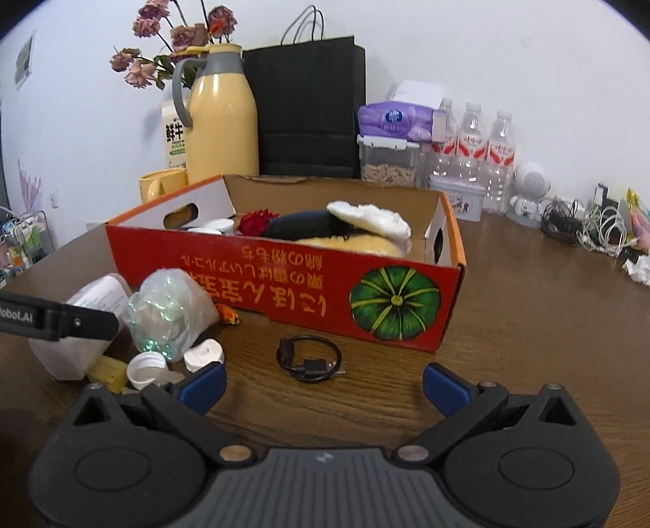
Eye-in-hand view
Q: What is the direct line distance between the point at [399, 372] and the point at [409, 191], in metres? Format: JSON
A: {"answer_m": 0.25}
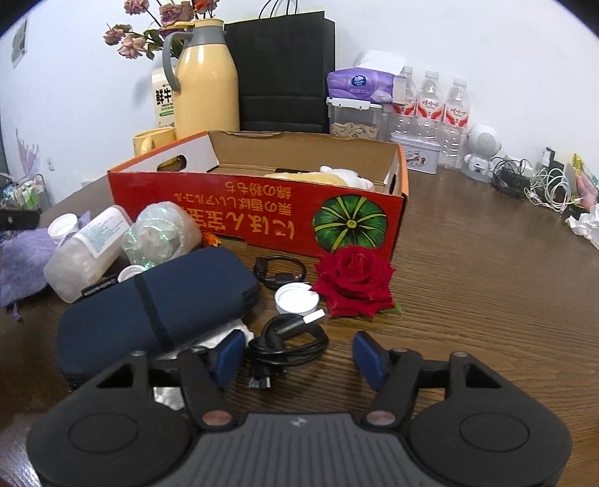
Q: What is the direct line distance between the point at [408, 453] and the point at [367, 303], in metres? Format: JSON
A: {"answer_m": 0.14}
